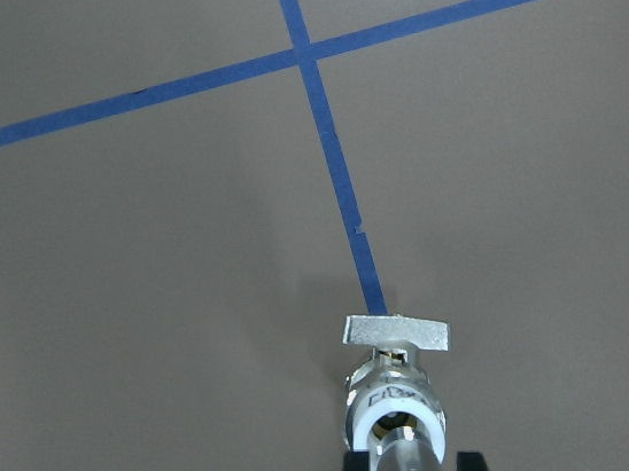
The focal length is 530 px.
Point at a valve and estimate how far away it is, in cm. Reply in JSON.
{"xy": [394, 393], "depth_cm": 20.4}
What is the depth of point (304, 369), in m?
0.282
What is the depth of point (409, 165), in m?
0.293
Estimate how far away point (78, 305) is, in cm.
28.2
